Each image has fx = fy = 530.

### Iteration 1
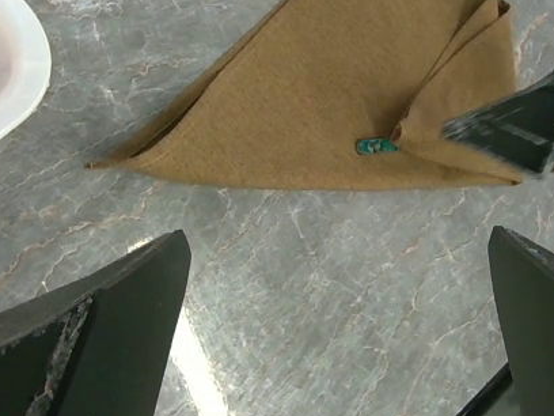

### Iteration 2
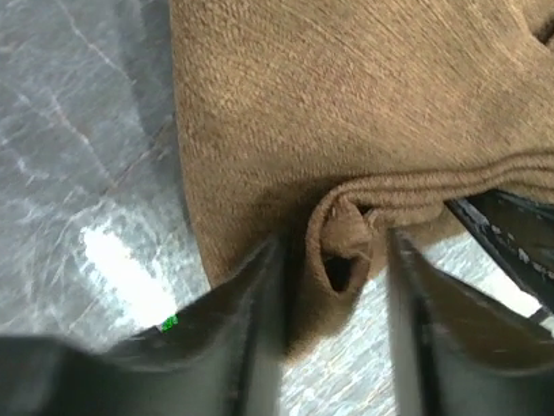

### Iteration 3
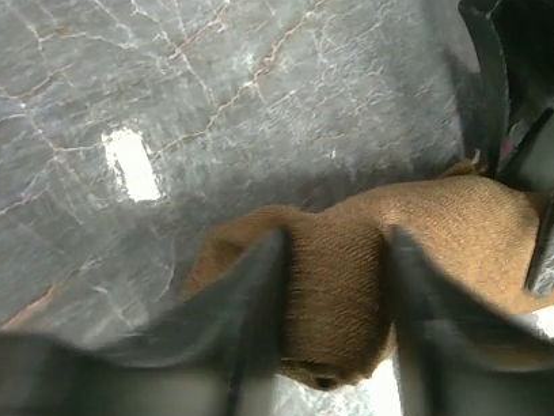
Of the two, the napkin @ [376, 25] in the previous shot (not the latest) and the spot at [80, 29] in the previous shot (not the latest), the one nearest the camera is the spot at [80, 29] in the previous shot (not the latest).
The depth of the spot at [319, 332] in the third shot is 5.2 inches.
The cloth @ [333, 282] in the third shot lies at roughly 5.4 inches from the camera.
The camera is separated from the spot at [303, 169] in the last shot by 7.7 inches.
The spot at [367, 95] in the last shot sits 8.2 inches from the camera.
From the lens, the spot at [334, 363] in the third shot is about 5.2 inches away.
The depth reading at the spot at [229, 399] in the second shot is 2.6 inches.
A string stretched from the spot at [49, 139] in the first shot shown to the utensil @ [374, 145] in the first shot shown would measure 10.1 inches.
